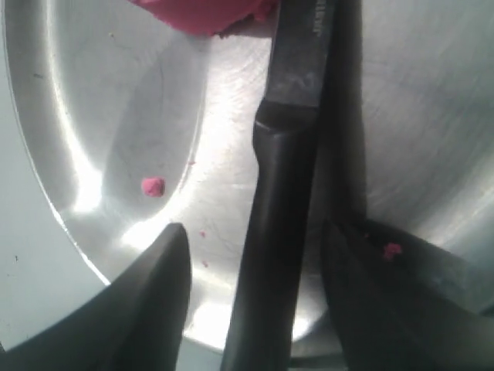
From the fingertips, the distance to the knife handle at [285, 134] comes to 47 mm.
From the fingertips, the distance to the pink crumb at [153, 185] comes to 60 mm.
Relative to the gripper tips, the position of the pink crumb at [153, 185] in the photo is higher.
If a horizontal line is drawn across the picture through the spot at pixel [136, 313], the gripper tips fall above it.
